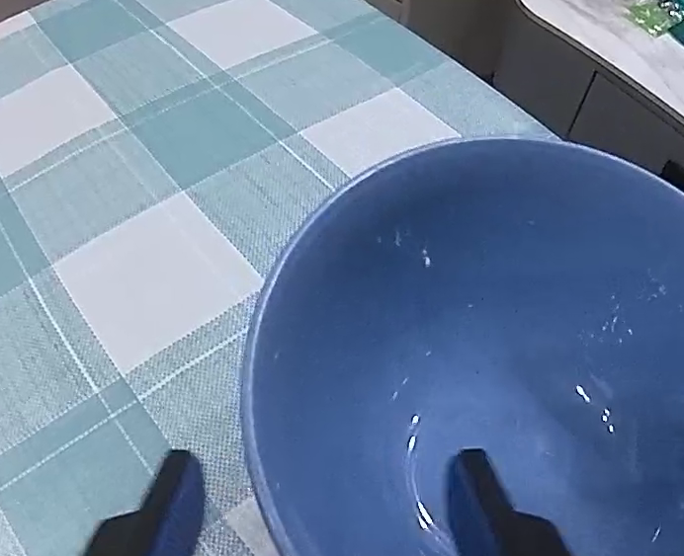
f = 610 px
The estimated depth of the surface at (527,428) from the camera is 8.0 inches.
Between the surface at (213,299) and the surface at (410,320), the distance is 4.1 inches.
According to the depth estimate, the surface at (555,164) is 7.4 inches from the camera.
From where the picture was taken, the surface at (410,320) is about 7.7 inches away.
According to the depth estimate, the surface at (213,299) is 10.4 inches from the camera.
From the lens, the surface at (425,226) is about 7.5 inches away.
